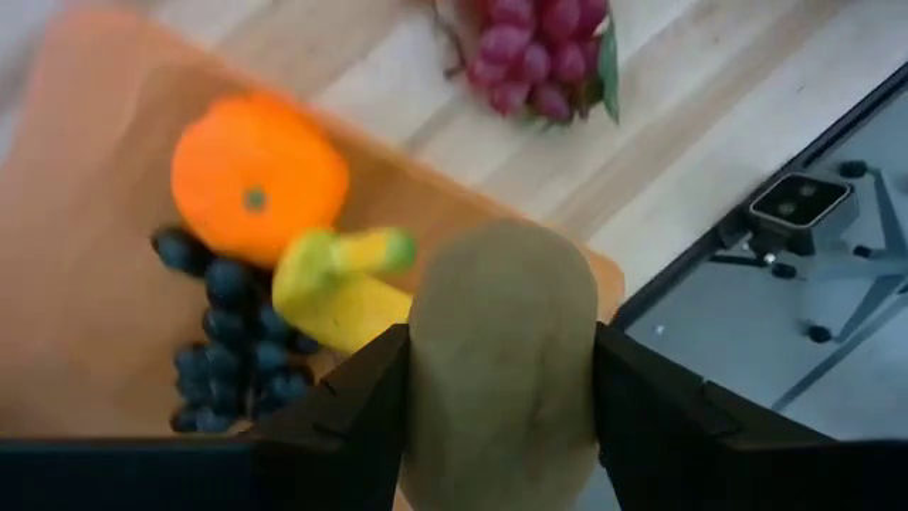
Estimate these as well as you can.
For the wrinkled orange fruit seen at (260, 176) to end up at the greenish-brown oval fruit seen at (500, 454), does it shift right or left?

Right

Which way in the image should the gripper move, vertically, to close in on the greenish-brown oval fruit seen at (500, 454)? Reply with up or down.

Down

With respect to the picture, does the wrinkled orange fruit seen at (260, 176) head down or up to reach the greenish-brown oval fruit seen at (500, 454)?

Down

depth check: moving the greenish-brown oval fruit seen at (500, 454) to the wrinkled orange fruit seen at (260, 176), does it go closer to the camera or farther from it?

Farther

